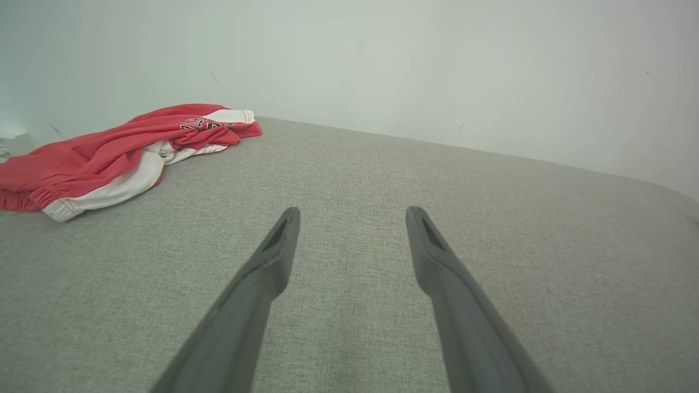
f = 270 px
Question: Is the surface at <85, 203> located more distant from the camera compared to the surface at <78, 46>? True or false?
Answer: false

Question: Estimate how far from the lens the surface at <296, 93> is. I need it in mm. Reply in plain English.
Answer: The surface at <296, 93> appears at a camera distance of 604 mm.

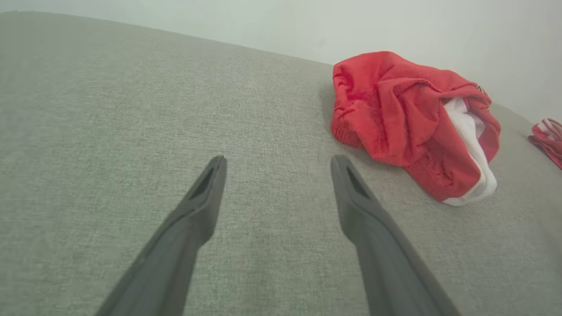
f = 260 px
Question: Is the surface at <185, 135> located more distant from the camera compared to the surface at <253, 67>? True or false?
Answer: false

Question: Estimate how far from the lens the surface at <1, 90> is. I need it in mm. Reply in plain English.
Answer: The surface at <1, 90> appears at a camera distance of 199 mm.

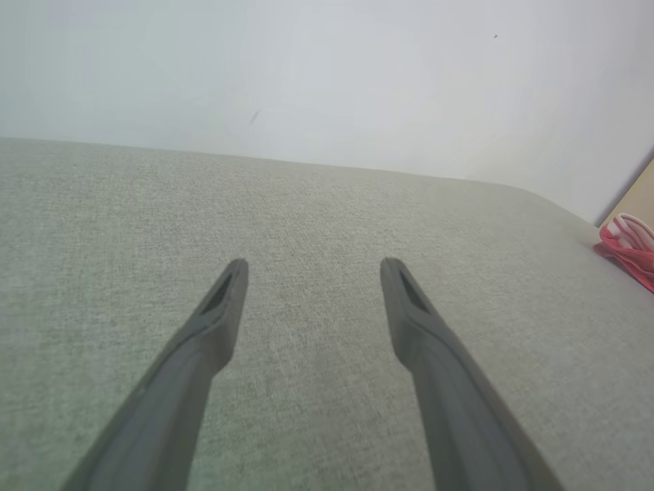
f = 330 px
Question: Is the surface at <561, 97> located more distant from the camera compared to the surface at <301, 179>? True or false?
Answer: true

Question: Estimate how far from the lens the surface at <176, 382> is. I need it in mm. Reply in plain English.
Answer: The surface at <176, 382> appears at a camera distance of 64 mm.

